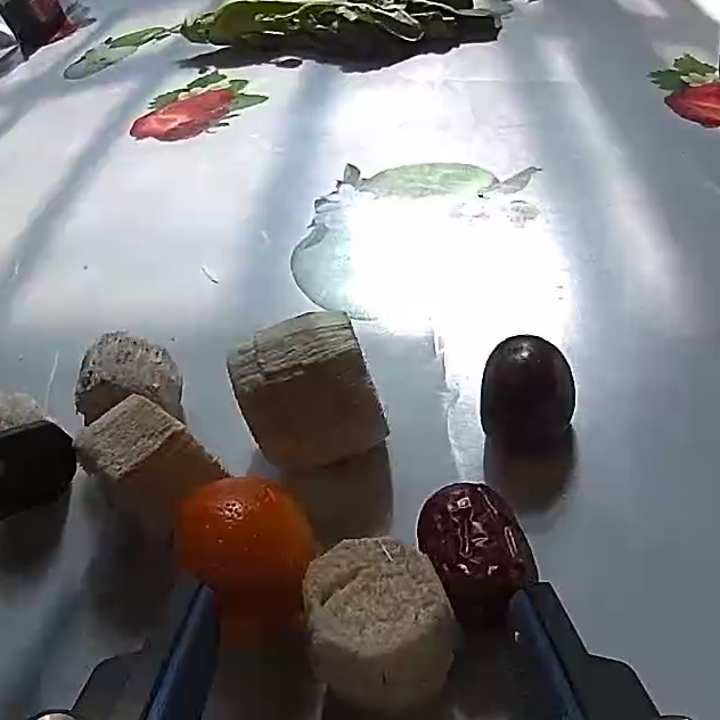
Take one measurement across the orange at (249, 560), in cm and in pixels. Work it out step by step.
Actual span ≈ 3.1 cm
Edge pixels: (222, 480), (273, 632)
Span in the image = sqrt((273 - 222)^2 + (632 - 480)^2) = 160 px
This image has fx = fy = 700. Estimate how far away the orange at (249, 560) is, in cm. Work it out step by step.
Distance = focal length * actual span / span in the image = 700 * 3.1 / 160 = 13.6 cm
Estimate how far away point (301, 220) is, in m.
0.241
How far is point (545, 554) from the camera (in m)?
0.144
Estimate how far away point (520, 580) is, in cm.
12.6
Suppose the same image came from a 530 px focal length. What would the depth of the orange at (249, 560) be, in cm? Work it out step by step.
Distance = focal length * actual span / span in the image = 530 * 3.1 / 160 = 10.3 cm
